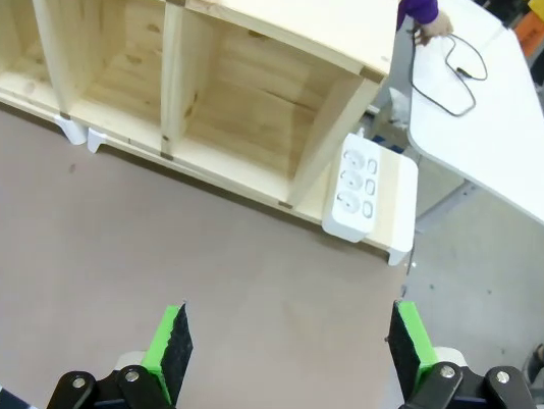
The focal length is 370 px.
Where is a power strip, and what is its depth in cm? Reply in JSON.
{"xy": [359, 188], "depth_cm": 55.6}
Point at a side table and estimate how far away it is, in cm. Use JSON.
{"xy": [504, 162], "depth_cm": 88.0}
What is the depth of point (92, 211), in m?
0.513
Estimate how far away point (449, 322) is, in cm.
161.5
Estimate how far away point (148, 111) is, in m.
0.533
